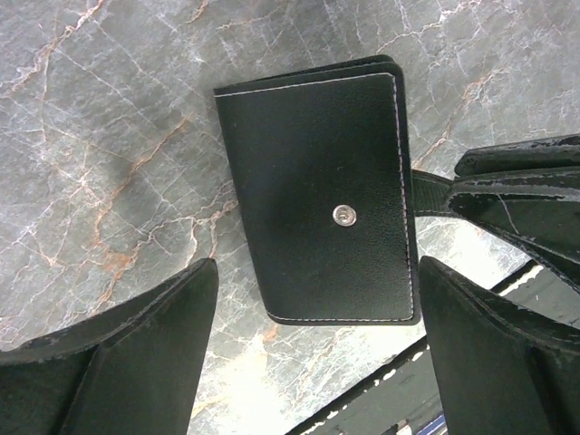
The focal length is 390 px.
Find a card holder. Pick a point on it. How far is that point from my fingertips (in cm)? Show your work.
Where the fingertips would meet: at (316, 267), depth ≈ 14.9 cm
Card holder: at (314, 121), depth ≈ 13.7 cm
Ahead = object depth - fingertip depth = 13.7 - 14.9 = -1.2 cm
Right of the fingertips ≈ -0.1 cm
Down from the fingertips ≈ -5.2 cm
Distance = √(ahead² + right² + down²) = √((-1.2)² + (-0.1)² + (-5.2)²) = 5.3 cm
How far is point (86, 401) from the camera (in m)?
0.066
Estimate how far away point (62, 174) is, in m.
0.151
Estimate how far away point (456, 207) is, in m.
0.119
